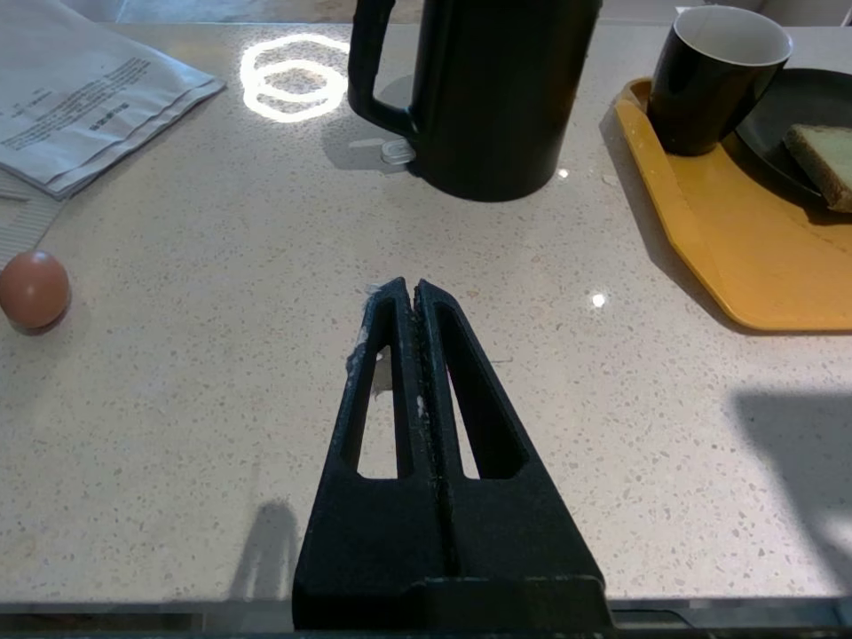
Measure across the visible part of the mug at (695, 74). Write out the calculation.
Physical size ≈ 8.2 cm
Edges: (658, 60), (756, 99)
Size in the image = √((756 − 658)² + (99 − 60)²) = 105 px
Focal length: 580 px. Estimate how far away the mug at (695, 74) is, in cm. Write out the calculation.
Depth = focal length × physical size ÷ size in the image = 580 × 8.2 ÷ 105 = 45.3 cm
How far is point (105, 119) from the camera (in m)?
0.533
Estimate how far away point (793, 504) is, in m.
0.346
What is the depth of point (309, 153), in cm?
52.1
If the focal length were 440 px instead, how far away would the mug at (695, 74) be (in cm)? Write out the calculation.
Depth = focal length × physical size ÷ size in the image = 440 × 8.2 ÷ 105 = 34.4 cm
